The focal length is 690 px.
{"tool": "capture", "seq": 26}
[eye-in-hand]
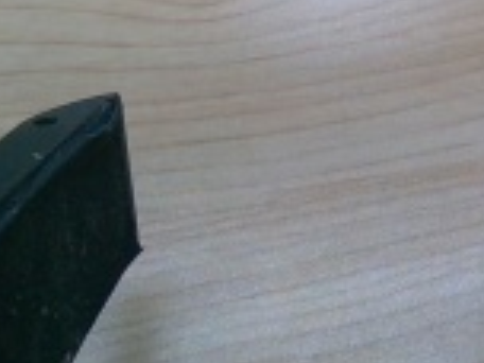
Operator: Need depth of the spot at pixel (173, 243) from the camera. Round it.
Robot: 12 cm.
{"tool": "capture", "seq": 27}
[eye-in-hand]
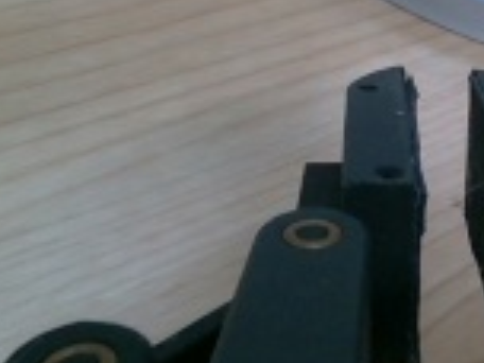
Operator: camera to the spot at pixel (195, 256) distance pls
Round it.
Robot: 11 cm.
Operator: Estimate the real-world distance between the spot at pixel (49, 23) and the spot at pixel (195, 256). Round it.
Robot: 5 cm.
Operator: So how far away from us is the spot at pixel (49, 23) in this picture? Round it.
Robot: 12 cm.
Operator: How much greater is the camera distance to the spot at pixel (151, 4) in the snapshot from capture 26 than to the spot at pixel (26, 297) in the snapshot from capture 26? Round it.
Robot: 7 cm.
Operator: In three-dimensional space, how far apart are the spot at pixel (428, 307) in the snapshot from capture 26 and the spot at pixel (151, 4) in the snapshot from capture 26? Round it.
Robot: 9 cm.
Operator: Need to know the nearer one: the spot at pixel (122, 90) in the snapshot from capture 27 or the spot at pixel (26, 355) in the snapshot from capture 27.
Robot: The spot at pixel (26, 355) in the snapshot from capture 27.
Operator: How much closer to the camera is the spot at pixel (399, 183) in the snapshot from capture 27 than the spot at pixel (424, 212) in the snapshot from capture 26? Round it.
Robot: 5 cm.
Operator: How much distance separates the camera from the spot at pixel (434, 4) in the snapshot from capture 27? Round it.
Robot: 13 cm.
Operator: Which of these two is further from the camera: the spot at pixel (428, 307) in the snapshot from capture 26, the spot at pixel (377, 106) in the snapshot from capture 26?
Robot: The spot at pixel (377, 106) in the snapshot from capture 26.
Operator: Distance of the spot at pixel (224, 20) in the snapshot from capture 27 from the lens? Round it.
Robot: 13 cm.
